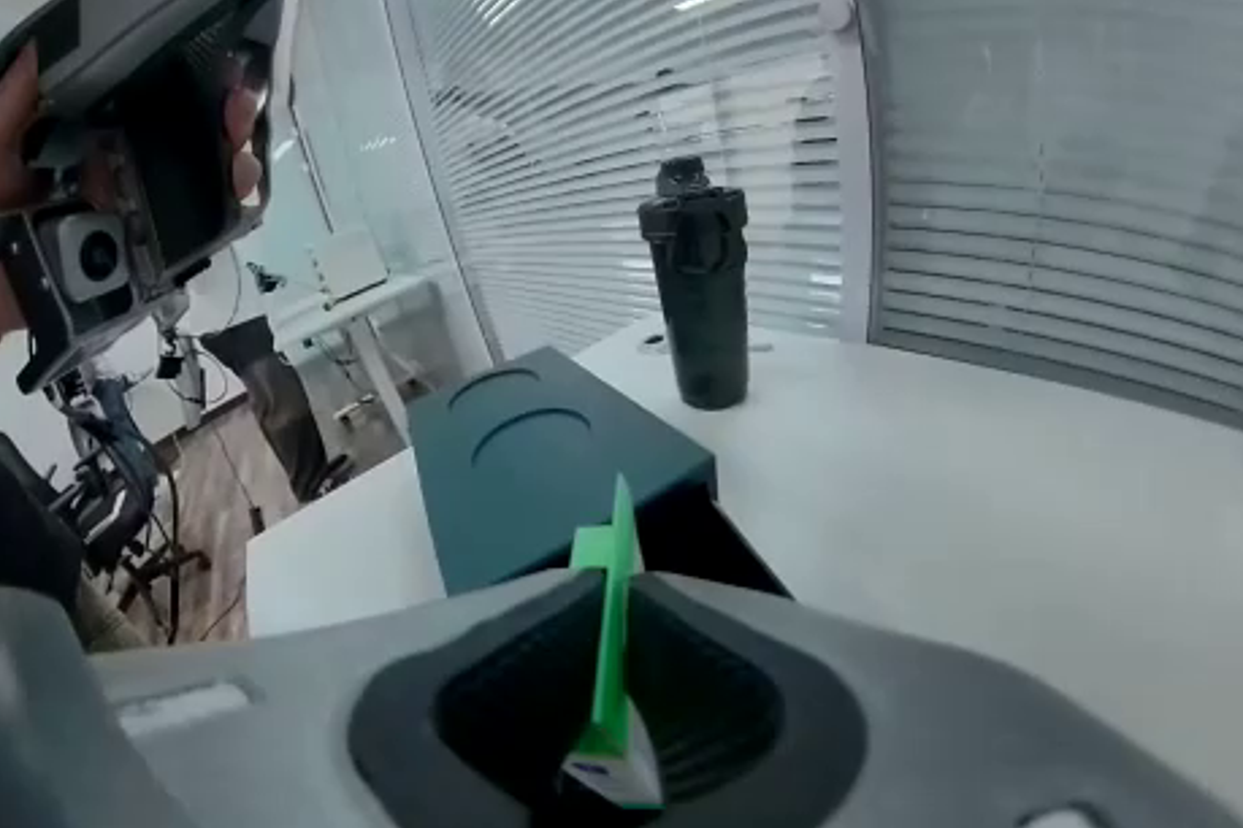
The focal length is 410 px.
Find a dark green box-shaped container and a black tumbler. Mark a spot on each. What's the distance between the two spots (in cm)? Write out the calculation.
Dark green box-shaped container: pixel (548, 461), depth ≈ 24.8 cm
Black tumbler: pixel (705, 293), depth ≈ 32.4 cm
Gap in the image plane ≈ 16.6 cm
Depth gap = 32.4 − 24.8 = 7.6 cm
Straight-line distance = √(gap in the image plane² + depth gap²) = √(16.6² + 7.6²) = 18.3 cm
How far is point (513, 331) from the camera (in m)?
1.208
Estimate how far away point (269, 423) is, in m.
1.395
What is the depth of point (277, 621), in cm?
23.8
